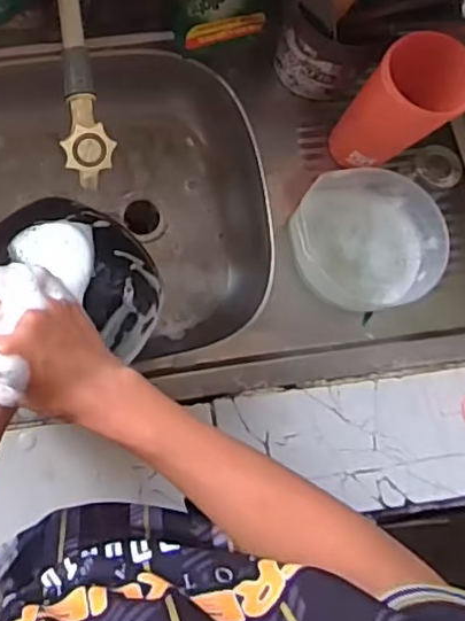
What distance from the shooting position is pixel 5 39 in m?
0.744

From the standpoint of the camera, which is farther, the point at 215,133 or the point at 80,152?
the point at 215,133

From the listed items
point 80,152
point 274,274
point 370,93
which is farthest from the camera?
point 274,274

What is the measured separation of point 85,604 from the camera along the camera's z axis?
37.8 centimetres

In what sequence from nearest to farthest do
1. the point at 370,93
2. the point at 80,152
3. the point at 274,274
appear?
the point at 80,152 → the point at 370,93 → the point at 274,274

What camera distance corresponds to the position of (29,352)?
45.8cm

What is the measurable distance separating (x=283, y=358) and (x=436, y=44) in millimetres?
342

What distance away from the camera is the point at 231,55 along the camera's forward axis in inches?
29.81

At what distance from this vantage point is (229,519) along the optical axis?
46.7 centimetres

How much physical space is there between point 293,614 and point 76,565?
5.63 inches

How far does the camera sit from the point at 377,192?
0.765 metres

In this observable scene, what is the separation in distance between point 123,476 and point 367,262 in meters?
0.340

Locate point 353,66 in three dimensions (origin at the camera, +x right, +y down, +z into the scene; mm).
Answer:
(135, -277, 732)

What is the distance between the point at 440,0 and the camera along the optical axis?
644 millimetres

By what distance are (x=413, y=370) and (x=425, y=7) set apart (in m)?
0.371

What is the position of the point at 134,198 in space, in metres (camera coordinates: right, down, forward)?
(-0.129, -0.151, 0.849)

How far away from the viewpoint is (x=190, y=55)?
2.426ft

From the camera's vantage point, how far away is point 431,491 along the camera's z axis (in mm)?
733

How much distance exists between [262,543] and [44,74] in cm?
60.2

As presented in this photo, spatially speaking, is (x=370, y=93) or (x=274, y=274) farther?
(x=274, y=274)

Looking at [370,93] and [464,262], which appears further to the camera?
[464,262]

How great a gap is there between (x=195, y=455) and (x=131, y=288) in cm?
15.1

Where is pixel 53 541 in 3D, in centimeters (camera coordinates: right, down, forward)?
(-14.0, 17.2, 53.0)
